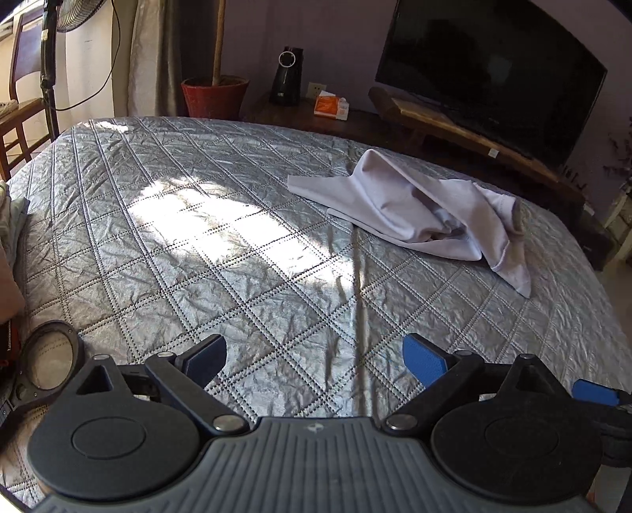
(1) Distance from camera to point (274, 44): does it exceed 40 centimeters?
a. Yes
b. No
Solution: a
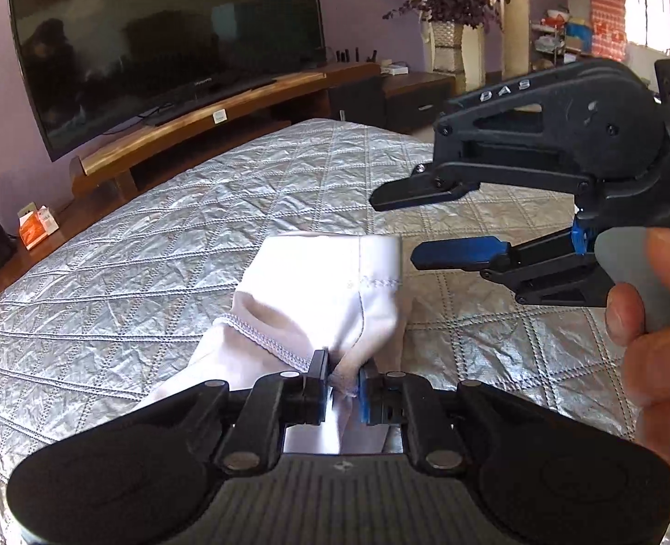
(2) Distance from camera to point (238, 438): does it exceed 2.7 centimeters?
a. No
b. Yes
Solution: b
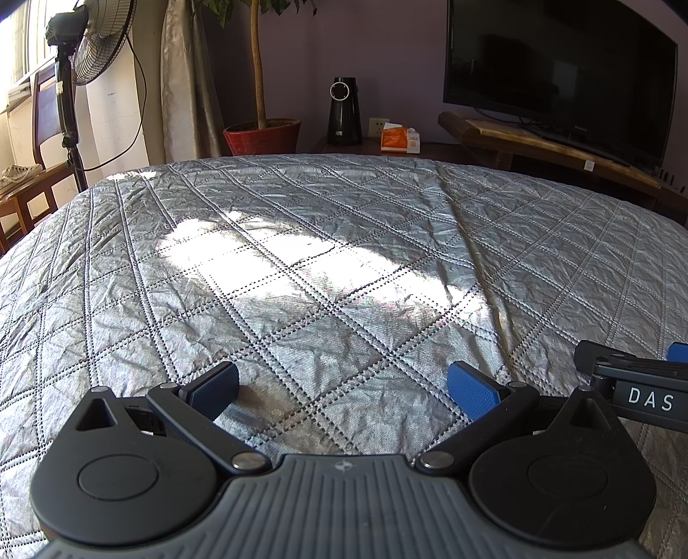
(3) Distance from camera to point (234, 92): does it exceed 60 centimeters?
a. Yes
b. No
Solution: a
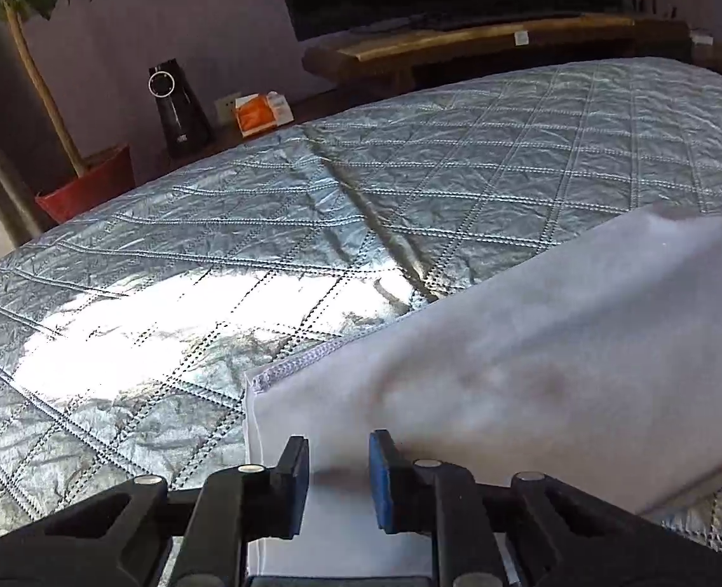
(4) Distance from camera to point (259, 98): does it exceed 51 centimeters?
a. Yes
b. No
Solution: a
